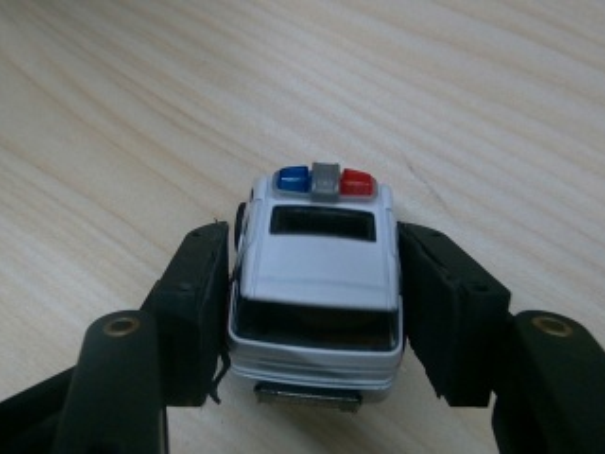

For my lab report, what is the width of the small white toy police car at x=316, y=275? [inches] 1.4
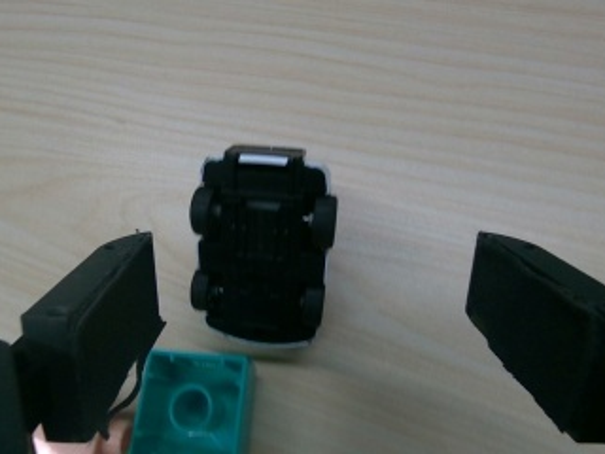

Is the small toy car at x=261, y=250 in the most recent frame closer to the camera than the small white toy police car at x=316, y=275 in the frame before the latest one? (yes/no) no
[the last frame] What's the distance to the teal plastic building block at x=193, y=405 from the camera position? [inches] 5.0
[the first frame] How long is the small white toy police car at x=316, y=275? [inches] 2.0
